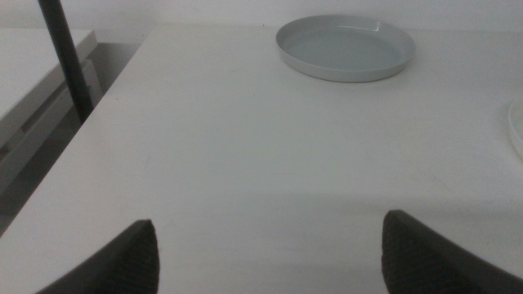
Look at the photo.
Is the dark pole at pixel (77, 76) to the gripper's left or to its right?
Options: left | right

left

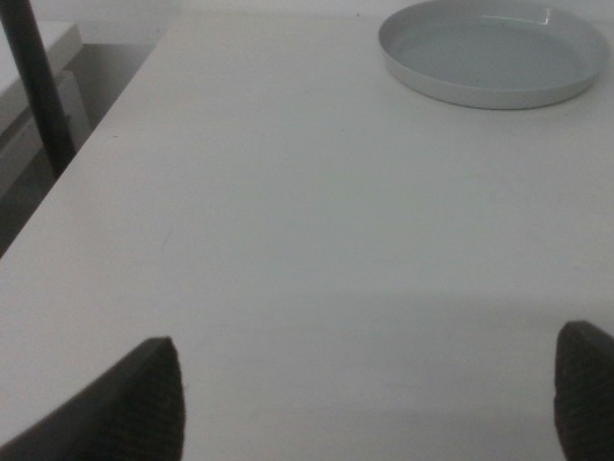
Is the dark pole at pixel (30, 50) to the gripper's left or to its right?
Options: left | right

left

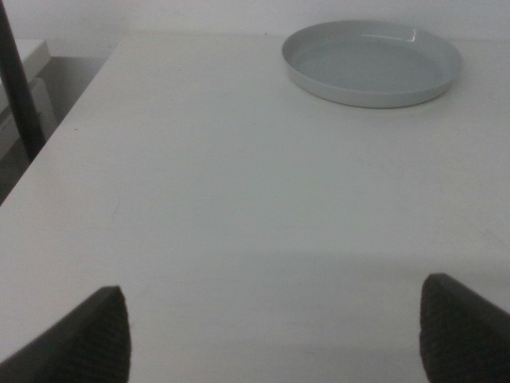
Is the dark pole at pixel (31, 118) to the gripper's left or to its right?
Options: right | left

left

